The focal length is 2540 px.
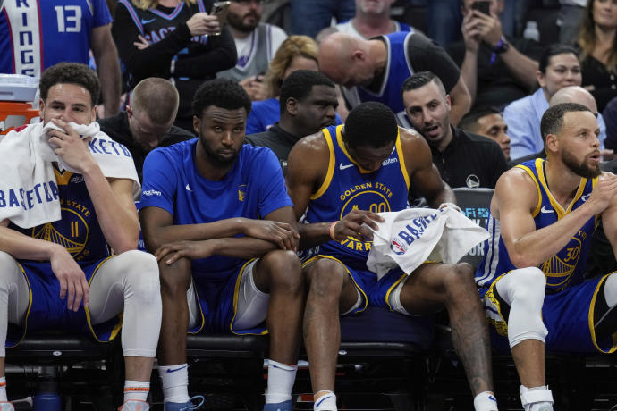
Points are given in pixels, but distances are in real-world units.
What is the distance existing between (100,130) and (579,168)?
2297 millimetres

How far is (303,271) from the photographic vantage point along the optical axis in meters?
11.1

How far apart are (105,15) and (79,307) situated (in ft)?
13.1

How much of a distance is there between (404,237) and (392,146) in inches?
21.3

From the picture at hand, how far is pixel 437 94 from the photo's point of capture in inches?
536

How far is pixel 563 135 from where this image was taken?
11.6 meters

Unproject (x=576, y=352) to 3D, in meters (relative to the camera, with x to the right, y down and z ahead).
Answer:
(1.21, 0.66, 11.45)

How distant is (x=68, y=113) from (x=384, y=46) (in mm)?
4619

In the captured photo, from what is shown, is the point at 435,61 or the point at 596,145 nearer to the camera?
the point at 596,145

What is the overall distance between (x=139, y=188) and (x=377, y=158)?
116cm

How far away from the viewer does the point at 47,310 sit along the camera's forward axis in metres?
10.6

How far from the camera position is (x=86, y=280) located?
34.6ft

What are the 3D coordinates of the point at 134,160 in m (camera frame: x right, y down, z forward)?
(-0.92, -0.24, 13.39)

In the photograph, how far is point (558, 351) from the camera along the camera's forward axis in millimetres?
11451

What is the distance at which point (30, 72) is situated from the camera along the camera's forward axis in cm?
1385

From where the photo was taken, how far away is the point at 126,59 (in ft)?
49.4

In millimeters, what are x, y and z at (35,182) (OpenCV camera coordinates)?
(-1149, -96, 10698)

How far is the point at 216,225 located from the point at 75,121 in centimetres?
79

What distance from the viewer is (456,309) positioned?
10.9 m

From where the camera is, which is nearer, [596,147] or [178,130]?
[596,147]

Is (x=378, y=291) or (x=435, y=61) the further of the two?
(x=435, y=61)
